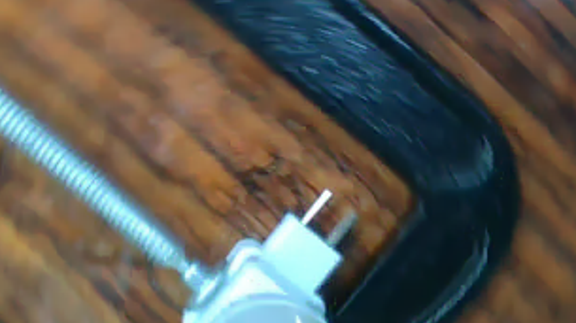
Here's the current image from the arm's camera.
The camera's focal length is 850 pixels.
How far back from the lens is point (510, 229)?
35.2 cm
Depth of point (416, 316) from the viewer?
35.1 cm
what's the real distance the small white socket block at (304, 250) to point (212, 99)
7.2 cm
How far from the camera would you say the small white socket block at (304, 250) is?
34.4 cm
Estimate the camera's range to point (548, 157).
36.3 cm
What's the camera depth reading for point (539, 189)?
36.4 cm
